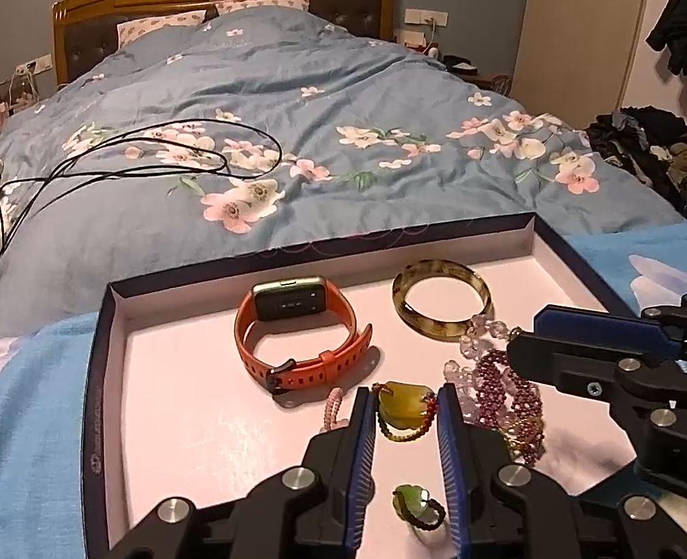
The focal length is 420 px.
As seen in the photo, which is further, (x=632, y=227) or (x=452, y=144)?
(x=452, y=144)

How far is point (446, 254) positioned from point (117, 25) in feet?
7.001

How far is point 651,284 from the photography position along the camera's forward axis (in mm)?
275

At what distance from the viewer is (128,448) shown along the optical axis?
17.5 cm

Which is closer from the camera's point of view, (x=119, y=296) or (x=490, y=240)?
(x=119, y=296)

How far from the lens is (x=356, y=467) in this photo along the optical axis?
0.085 m

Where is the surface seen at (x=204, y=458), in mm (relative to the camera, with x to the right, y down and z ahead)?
(-68, 83, 175)

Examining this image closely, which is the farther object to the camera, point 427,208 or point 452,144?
point 452,144

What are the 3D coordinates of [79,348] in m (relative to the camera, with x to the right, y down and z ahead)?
(-0.172, 0.042, 0.225)

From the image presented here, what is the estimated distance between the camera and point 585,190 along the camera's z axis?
0.608m

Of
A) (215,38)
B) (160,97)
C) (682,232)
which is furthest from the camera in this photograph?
(215,38)

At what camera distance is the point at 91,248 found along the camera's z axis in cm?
38.9

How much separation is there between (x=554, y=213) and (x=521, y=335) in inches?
20.62

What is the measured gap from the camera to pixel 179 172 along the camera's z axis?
50.9 centimetres

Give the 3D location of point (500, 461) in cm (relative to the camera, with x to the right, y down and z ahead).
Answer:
(3.5, 4.2, 8.4)

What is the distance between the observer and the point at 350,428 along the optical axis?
9.9cm

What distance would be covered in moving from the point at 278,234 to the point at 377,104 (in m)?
0.605

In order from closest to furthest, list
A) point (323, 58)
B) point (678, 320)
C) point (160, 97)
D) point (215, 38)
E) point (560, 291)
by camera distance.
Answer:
1. point (678, 320)
2. point (560, 291)
3. point (160, 97)
4. point (323, 58)
5. point (215, 38)

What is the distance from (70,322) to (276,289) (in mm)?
154

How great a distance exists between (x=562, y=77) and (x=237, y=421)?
94.08 inches

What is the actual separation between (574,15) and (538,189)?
5.965 feet

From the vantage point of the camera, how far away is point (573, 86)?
1796 millimetres

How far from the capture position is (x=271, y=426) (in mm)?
190
